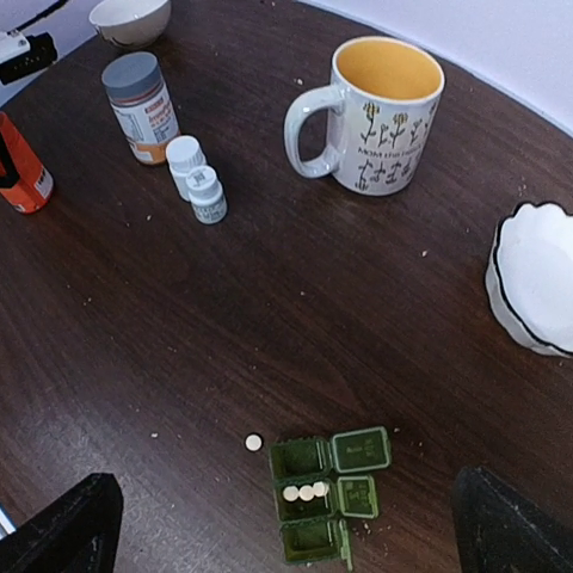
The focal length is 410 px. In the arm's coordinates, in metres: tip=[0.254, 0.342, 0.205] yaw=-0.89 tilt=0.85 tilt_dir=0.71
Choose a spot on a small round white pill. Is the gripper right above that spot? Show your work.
Small round white pill: pixel (254, 442)
Going straight down, the gripper lands at: (298, 475)
Offset right in the picture ≈ -0.030 m
Offset up in the picture ≈ 0.025 m
Picture right, in the arm's axes = (cos(yaw), sin(yaw)) = (cos(-0.89), sin(-0.89)) = (0.629, -0.777)
Picture up, in the arm's axes = (-sin(yaw), cos(yaw)) = (0.777, 0.629)
Move = offset right * picture right + offset up * picture up = -0.030 * (0.629, -0.777) + 0.025 * (0.777, 0.629) = (0.001, 0.039) m
Goal = tip + move = (0.254, 0.342) + (0.001, 0.039) = (0.255, 0.381) m
Distance to move = sqrt(0.001^2 + 0.039^2) = 0.039 m
Lined up (within 0.02 m)? 0.039 >= 0.02, so no
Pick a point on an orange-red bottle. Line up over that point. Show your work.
Orange-red bottle: pixel (29, 196)
Going straight down, the gripper lands at: (298, 475)
Offset right in the picture ≈ -0.264 m
Offset up in the picture ≈ 0.245 m
Picture right, in the arm's axes = (cos(yaw), sin(yaw)) = (cos(-0.89), sin(-0.89)) = (0.629, -0.777)
Picture up, in the arm's axes = (-sin(yaw), cos(yaw)) = (0.777, 0.629)
Move = offset right * picture right + offset up * picture up = -0.264 * (0.629, -0.777) + 0.245 * (0.777, 0.629) = (0.024, 0.359) m
Goal = tip + move = (0.254, 0.342) + (0.024, 0.359) = (0.278, 0.701) m
Distance to move = sqrt(0.024^2 + 0.359^2) = 0.360 m
Lined up before moving (within 0.02 m)? 0.360 >= 0.02, so no
